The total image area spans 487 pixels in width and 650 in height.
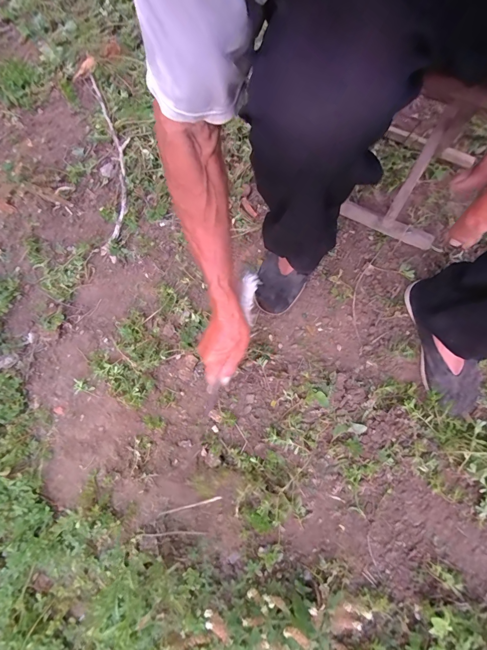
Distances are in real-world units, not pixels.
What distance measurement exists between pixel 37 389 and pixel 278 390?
19.13 inches

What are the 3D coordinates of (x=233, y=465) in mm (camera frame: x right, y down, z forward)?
(-18, 250, 566)

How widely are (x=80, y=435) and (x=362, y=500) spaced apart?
0.534m

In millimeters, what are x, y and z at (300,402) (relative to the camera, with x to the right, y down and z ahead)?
(105, 143, 584)

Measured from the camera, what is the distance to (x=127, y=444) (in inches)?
23.75

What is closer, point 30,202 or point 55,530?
point 55,530

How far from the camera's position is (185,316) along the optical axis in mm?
654

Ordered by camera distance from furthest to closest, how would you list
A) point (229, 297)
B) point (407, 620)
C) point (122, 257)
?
point (122, 257), point (407, 620), point (229, 297)

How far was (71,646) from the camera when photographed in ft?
1.680

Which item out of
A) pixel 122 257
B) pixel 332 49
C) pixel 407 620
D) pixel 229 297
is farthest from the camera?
pixel 122 257

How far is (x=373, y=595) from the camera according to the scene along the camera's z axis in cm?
52.1

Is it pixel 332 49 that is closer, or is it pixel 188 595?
pixel 332 49

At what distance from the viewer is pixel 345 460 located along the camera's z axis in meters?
0.566

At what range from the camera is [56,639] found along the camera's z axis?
510 millimetres

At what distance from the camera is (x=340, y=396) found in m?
0.587

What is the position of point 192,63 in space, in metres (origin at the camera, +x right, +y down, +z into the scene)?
(-0.040, -0.206, 0.252)

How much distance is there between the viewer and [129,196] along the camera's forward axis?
0.731 meters

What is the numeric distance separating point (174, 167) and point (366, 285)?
448mm

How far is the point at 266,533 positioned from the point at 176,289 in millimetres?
482

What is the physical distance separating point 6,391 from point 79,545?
31.5 cm

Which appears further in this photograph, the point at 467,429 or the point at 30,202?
the point at 30,202

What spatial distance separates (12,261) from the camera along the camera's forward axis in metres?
0.737

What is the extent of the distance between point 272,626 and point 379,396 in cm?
39.2
